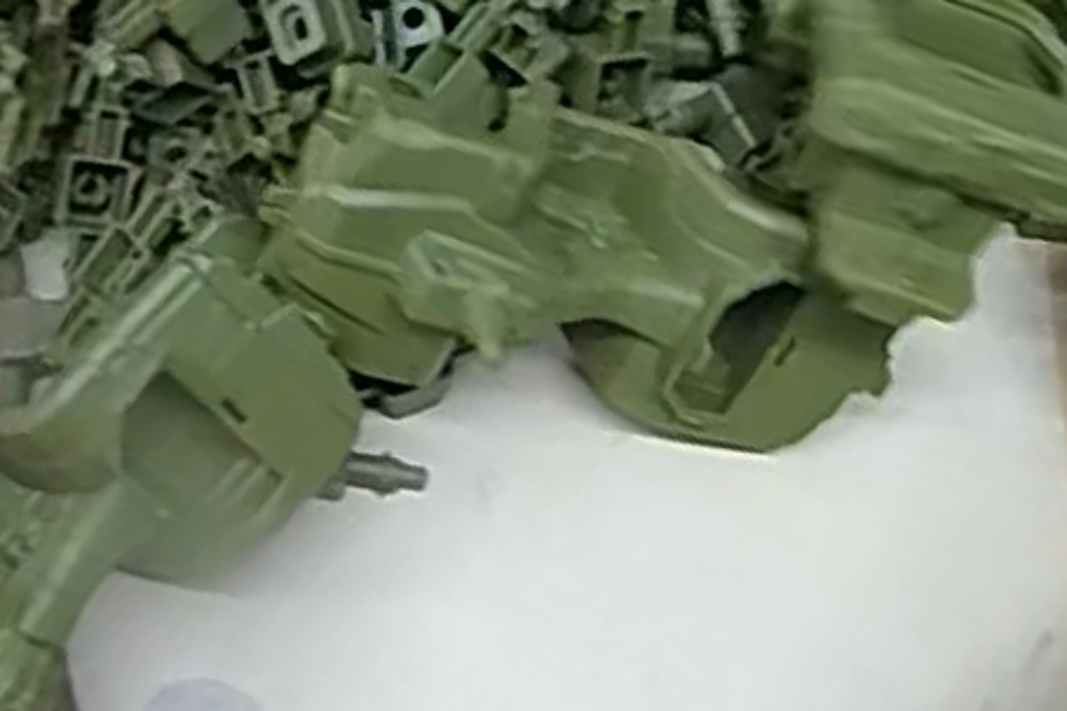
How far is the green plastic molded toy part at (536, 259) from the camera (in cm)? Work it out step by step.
Endpoints: (267, 219), (892, 332)
Real span ≈ 17.5 cm
Span in the image = √((892 - 267)² + (332 - 219)²) = 635 px
Focal length ≈ 1480 px
Distance from the camera = focal length × real span / span in the image = 1480 × 17.5 / 635 = 40.8 cm
